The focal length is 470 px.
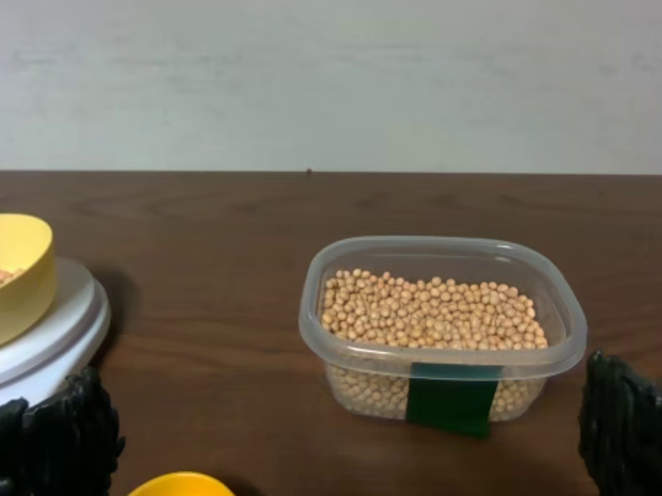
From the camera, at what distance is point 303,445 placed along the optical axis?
10.91 inches

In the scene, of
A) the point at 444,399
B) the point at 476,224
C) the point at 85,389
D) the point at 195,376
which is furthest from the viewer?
the point at 476,224

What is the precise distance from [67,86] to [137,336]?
37.9cm

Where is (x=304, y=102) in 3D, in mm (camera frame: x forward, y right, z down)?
(567, -31, -175)

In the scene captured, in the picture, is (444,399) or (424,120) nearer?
(444,399)

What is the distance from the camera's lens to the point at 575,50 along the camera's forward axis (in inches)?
20.49

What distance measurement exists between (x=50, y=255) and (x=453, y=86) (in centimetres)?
44.8

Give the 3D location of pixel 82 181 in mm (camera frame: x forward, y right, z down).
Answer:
(616, -325, -88)

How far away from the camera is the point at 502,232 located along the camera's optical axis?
48.0cm

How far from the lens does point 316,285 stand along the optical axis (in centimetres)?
29.2

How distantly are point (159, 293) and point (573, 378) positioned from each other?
1.073 ft

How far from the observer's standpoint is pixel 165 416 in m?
0.296

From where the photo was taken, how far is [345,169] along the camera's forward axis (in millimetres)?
610

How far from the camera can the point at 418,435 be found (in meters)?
0.280

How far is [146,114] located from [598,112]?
21.64 inches

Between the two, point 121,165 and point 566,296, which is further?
point 121,165

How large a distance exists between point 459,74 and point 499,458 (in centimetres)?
42.6

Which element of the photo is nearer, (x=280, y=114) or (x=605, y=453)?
(x=605, y=453)

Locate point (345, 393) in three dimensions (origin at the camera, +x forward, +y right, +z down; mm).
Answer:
(278, 9, 85)

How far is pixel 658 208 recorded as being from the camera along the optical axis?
516 millimetres

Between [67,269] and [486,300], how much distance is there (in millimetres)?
317

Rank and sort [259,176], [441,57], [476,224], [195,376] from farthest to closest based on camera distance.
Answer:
1. [259,176]
2. [441,57]
3. [476,224]
4. [195,376]

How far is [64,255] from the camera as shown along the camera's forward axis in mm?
461
